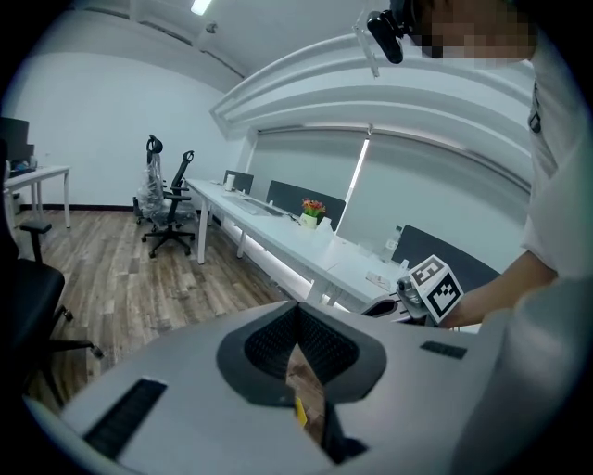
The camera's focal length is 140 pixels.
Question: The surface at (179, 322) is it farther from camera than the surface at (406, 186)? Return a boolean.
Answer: False

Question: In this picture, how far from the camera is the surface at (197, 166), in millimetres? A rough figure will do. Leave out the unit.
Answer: 2129

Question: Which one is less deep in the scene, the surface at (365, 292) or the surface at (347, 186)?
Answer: surface at (365, 292)

